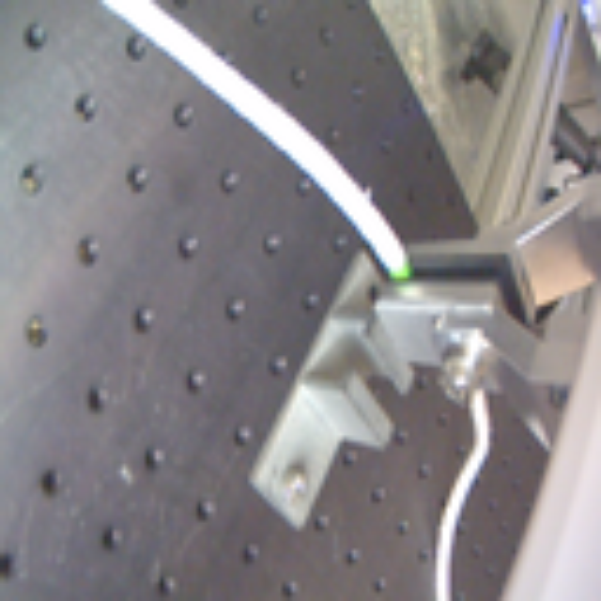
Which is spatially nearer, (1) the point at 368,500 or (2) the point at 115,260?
(2) the point at 115,260

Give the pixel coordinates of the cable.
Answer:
[260,124]

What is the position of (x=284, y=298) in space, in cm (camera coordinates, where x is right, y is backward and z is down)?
(-0.5, -19.0, 0.0)

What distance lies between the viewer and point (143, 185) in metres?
0.15

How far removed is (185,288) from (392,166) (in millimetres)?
115

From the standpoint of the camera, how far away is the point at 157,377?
15.8cm

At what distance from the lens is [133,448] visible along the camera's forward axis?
152 mm

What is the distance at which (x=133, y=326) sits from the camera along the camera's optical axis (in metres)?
0.15

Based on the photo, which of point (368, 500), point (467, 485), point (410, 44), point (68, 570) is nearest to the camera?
point (68, 570)

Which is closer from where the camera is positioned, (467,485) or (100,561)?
(100,561)

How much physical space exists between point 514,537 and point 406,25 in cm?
34.2

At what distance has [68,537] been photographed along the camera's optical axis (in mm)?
137

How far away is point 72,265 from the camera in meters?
0.14

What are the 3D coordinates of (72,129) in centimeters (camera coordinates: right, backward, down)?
(-7.0, -14.1, -4.0)

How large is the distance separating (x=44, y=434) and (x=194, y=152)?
0.09m

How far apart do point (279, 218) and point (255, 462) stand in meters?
0.07

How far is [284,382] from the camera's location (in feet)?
0.62

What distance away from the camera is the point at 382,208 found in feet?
0.74
